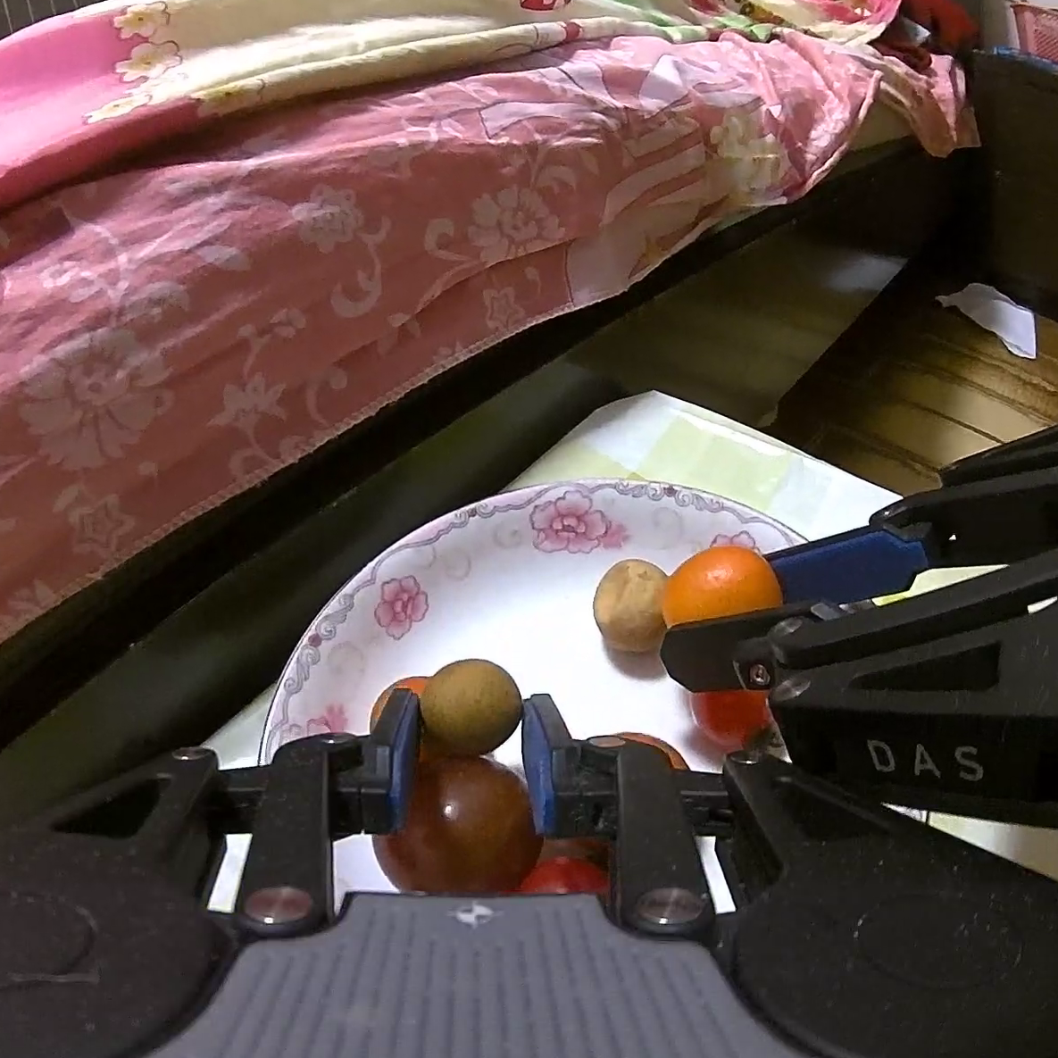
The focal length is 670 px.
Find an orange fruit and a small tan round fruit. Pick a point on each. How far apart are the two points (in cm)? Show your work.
Orange fruit: at (727, 579), depth ≈ 16.3 cm
Small tan round fruit: at (633, 587), depth ≈ 19.4 cm
Offset in the image plane ≈ 1.8 cm
Depth offset = 19.4 − 16.3 = 3.1 cm
Distance = √(offset in the image plane² + depth offset²) = √(1.8² + 3.1²) = 3.6 cm
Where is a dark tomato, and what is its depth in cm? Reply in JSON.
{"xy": [469, 837], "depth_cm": 14.2}
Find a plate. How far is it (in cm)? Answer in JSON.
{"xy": [499, 579], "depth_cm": 22.2}
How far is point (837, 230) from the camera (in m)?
0.447
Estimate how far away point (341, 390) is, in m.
0.216
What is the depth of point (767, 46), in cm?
39.8
